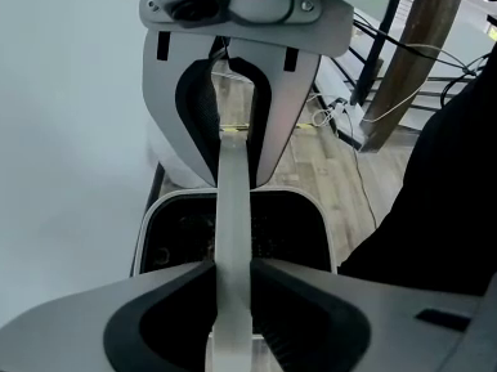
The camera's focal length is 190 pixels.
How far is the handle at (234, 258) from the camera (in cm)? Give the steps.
Real size ≈ 2.1 cm
Edge pixels: (214, 258), (250, 258)
Size in the image = 250 − 214 = 36 px
Depth = focal length × real size ÷ size in the image = 190 × 2.1 ÷ 36 = 11.1 cm
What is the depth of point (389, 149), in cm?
117.5
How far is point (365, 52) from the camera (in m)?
1.062
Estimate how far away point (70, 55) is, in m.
0.385
